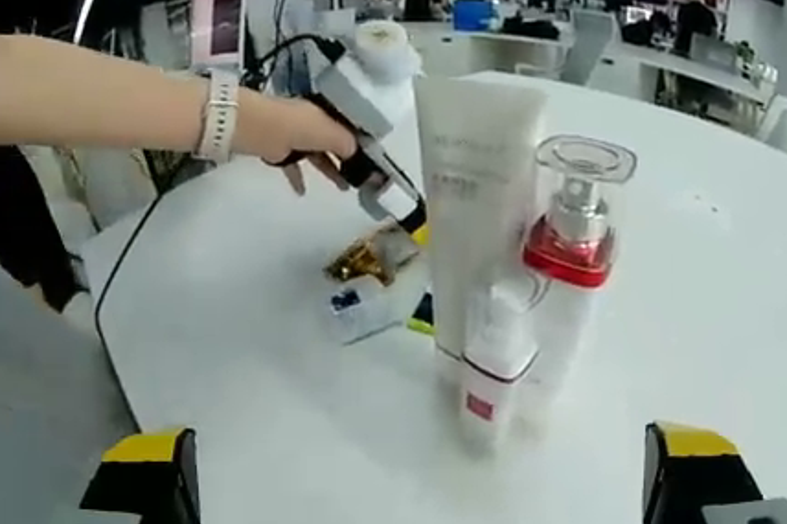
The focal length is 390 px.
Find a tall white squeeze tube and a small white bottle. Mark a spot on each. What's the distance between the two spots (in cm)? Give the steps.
Tall white squeeze tube: at (480, 129), depth ≈ 14.9 cm
Small white bottle: at (501, 341), depth ≈ 15.0 cm
Gap across the image ≈ 8.5 cm
Depth gap = 15.0 - 14.9 = 0.1 cm
Distance = √(gap across the image² + depth gap²) = √(8.5² + 0.1²) = 8.5 cm
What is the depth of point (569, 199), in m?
0.14
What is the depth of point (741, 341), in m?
0.24
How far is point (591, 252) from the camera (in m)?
0.14
